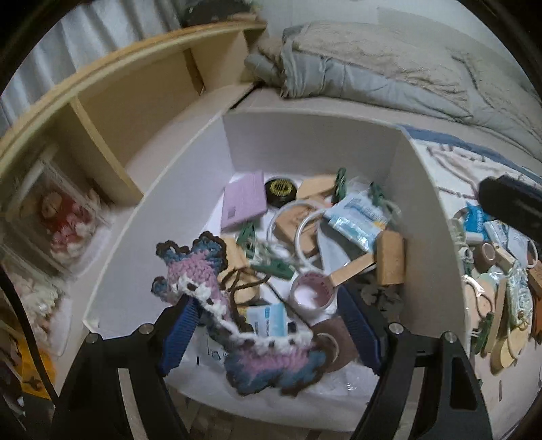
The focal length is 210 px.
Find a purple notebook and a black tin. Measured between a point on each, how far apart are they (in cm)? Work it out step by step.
Purple notebook: pixel (242, 201), depth ≈ 27.4 cm
Black tin: pixel (280, 191), depth ≈ 27.9 cm
Gap across the image ≈ 5.3 cm
Depth gap = 27.9 - 27.4 = 0.5 cm
Total distance = √(gap across the image² + depth gap²) = √(5.3² + 0.5²) = 5.3 cm
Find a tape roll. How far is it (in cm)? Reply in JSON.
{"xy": [312, 293], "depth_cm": 21.0}
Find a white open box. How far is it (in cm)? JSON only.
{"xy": [305, 142], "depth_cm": 27.1}
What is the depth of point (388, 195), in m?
0.26
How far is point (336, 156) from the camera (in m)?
0.27
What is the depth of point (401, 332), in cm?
6.4
